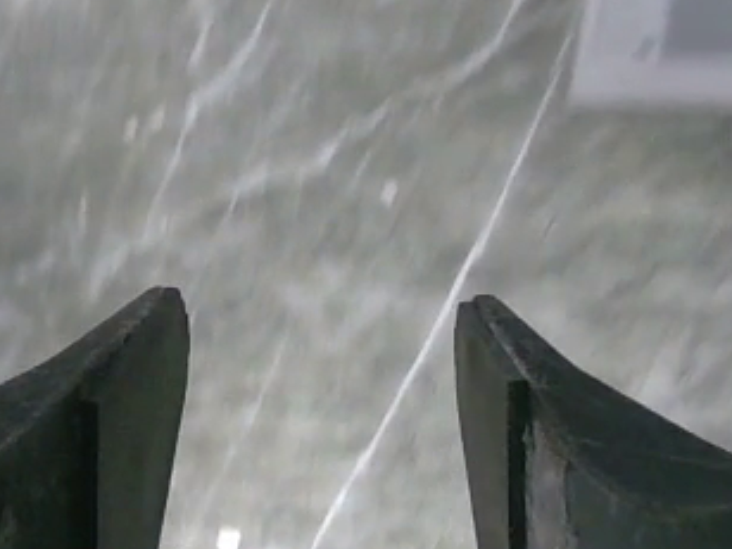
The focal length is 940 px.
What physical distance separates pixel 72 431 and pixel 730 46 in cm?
25.2

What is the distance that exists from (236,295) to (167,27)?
0.313ft

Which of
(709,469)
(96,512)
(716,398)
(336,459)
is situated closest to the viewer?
(709,469)

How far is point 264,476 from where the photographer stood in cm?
32.3

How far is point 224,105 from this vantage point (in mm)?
315

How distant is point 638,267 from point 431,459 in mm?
91

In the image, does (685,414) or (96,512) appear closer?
(96,512)

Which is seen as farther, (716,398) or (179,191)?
(179,191)

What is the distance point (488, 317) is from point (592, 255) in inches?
7.00

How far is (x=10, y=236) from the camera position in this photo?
333 millimetres

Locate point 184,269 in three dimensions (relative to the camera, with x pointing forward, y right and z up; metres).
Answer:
(0.322, -0.063, 0.002)

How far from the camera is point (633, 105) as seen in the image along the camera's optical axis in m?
0.291

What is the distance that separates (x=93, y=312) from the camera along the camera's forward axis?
0.329 metres

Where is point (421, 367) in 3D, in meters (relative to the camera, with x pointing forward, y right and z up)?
(0.310, 0.018, -0.030)

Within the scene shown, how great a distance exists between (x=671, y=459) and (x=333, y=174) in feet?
0.783

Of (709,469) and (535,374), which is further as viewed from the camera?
(535,374)

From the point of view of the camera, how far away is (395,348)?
31.1cm

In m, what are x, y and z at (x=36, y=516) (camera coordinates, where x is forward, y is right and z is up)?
(0.084, -0.029, -0.021)

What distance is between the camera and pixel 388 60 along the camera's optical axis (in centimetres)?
30.4

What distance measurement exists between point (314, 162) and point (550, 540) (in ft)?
0.785

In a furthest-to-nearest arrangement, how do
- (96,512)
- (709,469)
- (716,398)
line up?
(716,398)
(96,512)
(709,469)

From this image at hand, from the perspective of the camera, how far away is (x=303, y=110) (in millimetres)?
310

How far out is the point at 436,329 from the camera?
308 millimetres
